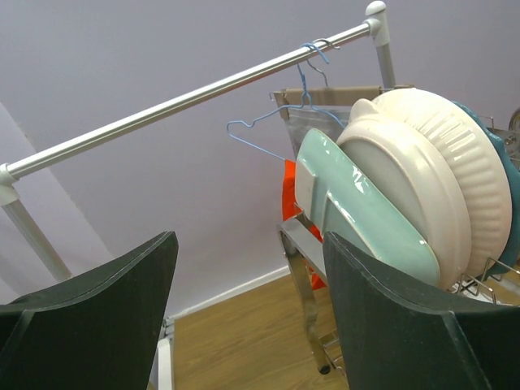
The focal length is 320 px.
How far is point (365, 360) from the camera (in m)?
0.092
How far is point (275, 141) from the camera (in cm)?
75.7
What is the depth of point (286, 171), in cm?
62.5
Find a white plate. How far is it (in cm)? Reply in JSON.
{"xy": [396, 158], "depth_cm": 25.6}
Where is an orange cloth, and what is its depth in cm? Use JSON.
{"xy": [288, 190], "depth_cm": 62.5}
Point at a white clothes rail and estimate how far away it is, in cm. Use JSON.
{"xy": [374, 28], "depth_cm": 49.3}
